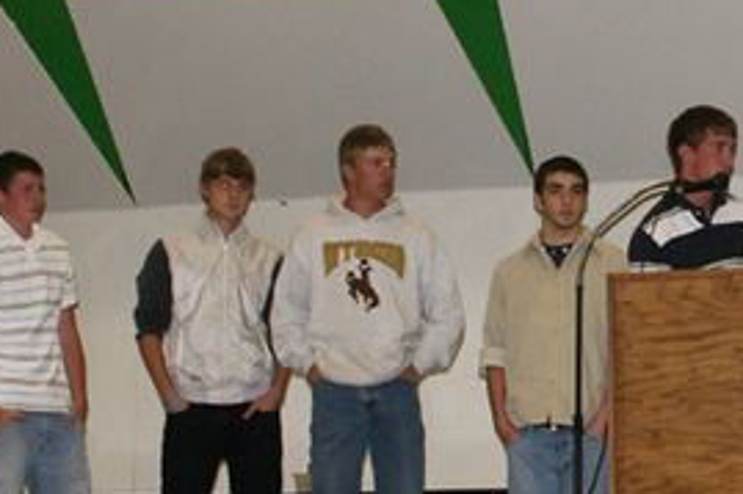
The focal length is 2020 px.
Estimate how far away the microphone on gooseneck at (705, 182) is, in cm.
541.0
